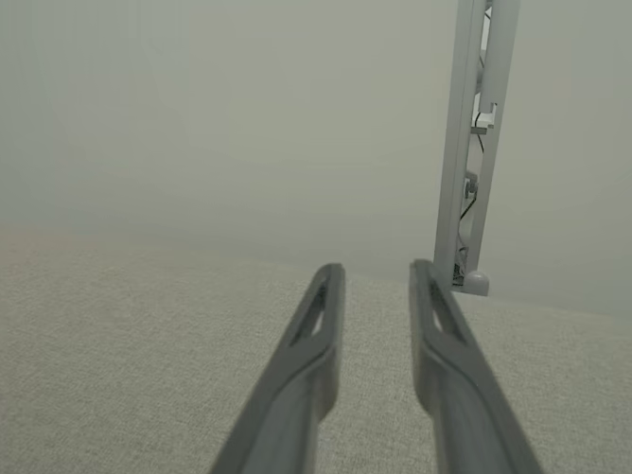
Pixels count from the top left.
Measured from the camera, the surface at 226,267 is 48.0 centimetres away.
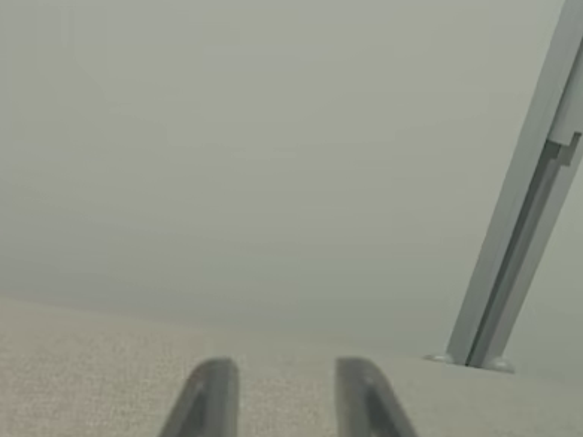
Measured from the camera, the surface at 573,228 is 78.8 centimetres away.
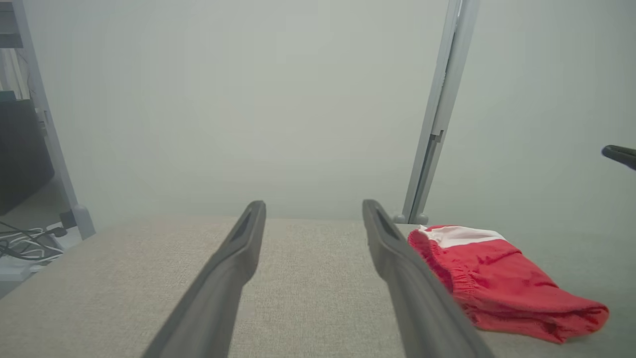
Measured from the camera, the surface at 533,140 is 68.0 centimetres away.
